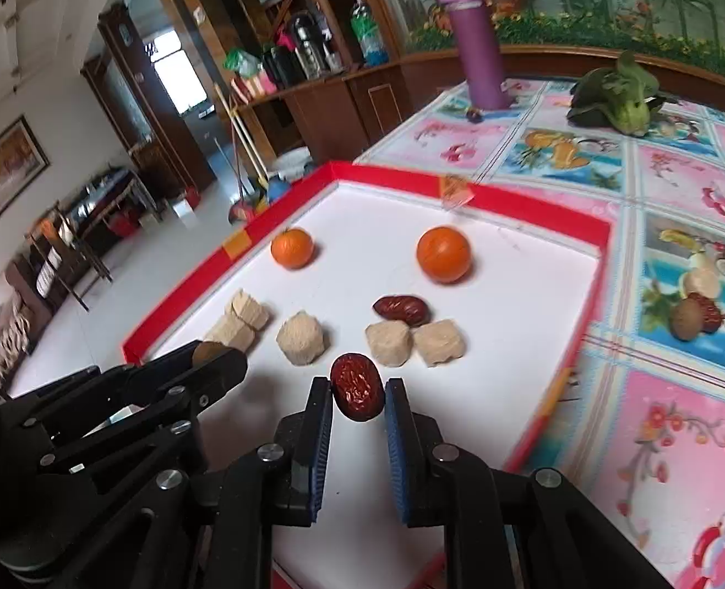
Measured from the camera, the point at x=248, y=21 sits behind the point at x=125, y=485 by 1.411 meters.
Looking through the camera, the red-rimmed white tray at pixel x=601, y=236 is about 0.173 meters away.
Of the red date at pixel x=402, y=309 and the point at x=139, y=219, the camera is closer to the red date at pixel x=402, y=309.
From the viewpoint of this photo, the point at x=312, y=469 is 0.073 meters away.
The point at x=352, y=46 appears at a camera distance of 1.225 meters.
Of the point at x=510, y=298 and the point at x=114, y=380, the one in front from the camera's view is the point at x=114, y=380.
